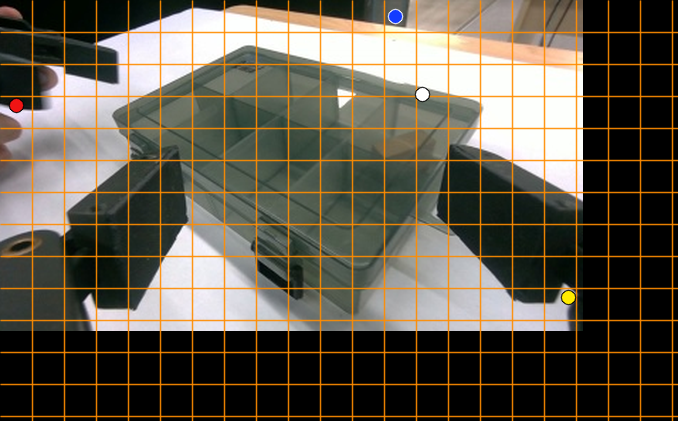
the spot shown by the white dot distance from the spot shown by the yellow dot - 0.124 meters
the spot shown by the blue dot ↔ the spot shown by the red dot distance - 2.017 meters
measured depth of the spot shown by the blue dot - 1.822 meters
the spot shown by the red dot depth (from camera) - 0.155 meters
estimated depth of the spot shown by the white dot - 0.192 meters
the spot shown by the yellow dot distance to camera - 0.137 meters
